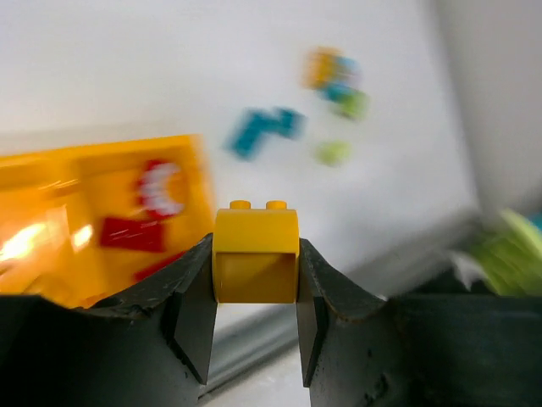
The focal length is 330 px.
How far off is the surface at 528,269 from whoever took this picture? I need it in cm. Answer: Around 16.9 cm
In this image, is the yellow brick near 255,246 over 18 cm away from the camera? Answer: No
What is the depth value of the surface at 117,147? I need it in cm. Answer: Around 28.0 cm
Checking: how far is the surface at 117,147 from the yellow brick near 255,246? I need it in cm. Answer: Around 21.1 cm
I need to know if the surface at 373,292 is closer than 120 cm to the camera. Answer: Yes
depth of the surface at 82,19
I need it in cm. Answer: Around 35.0 cm
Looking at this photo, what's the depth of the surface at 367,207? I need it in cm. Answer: Around 54.7 cm
